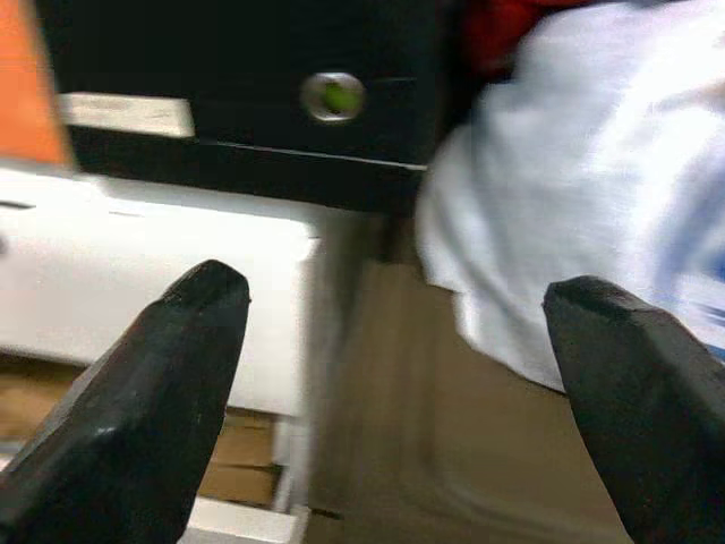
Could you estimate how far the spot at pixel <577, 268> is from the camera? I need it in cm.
19.0 cm.
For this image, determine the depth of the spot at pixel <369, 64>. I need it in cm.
19.2 cm.
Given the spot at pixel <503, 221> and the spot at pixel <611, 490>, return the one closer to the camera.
The spot at pixel <611, 490>.
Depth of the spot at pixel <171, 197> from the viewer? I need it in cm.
25.8 cm.
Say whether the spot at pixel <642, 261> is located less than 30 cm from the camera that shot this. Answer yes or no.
Yes.
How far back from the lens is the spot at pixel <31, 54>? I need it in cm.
21.9 cm.
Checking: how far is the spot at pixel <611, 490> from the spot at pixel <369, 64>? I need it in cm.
17.2 cm.
